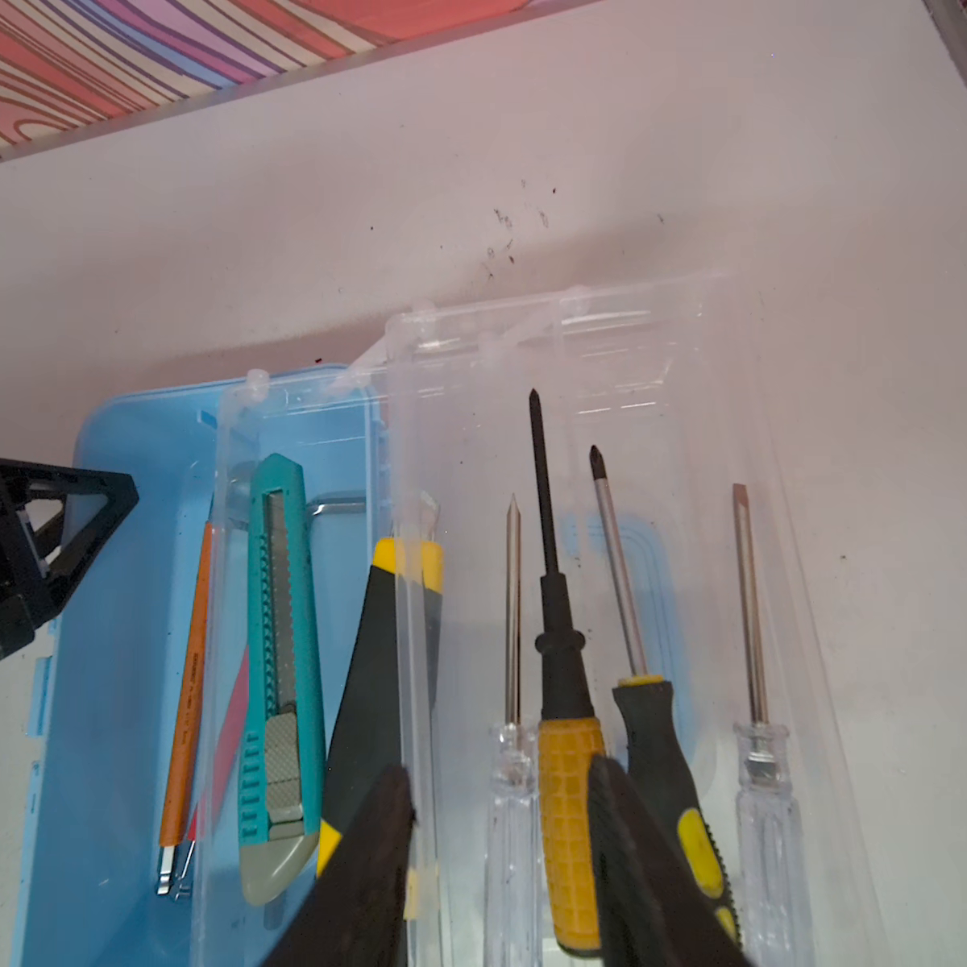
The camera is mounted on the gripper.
> Leave the rightmost of the two items and take the other. Which one gets taken, the black-and-yellow screwdriver at pixel (669, 790) or the teal utility knife at pixel (282, 733)?
the teal utility knife
> From the camera's view, which of the two is not the rightmost: the teal utility knife at pixel (282, 733) or the black-and-yellow screwdriver at pixel (669, 790)?
the teal utility knife
